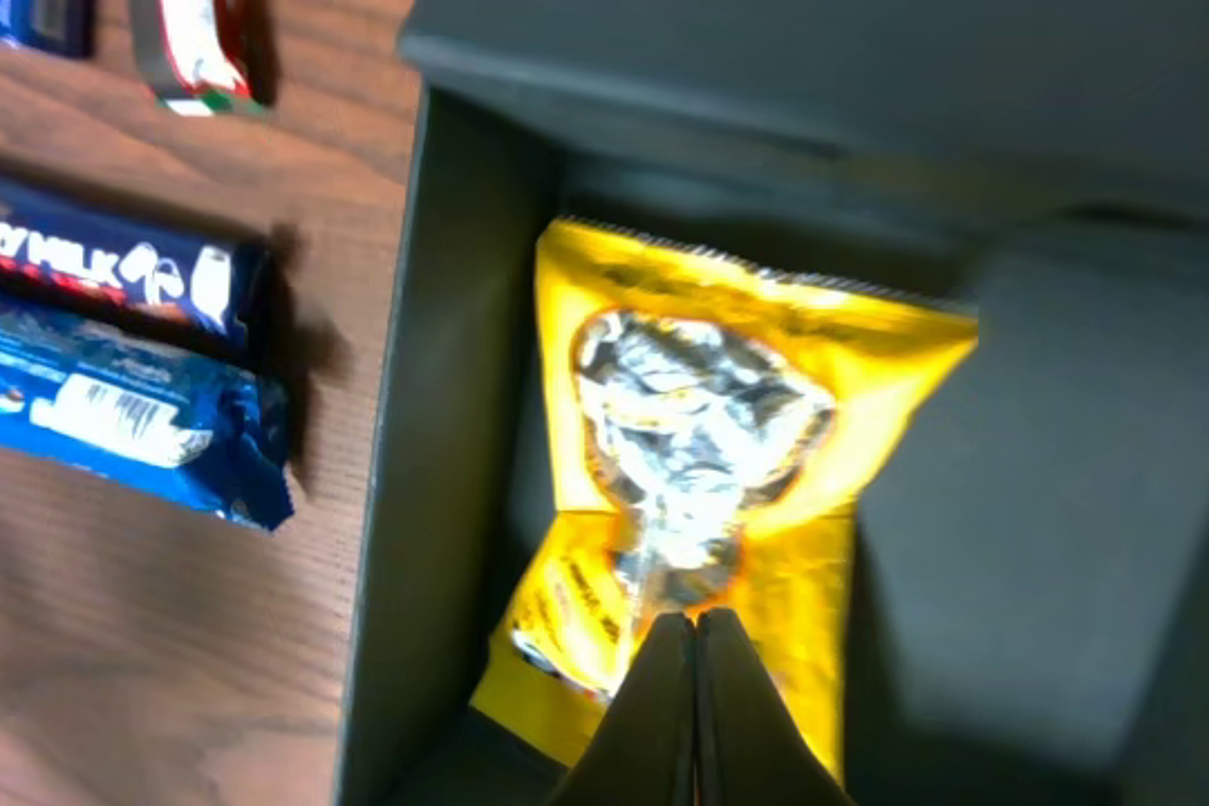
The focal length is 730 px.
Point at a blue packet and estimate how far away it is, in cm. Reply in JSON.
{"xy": [113, 404], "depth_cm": 20.7}
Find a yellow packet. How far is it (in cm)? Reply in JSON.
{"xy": [739, 379], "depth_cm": 16.3}
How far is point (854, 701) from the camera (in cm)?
22.0
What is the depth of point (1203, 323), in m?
0.184
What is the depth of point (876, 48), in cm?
12.5
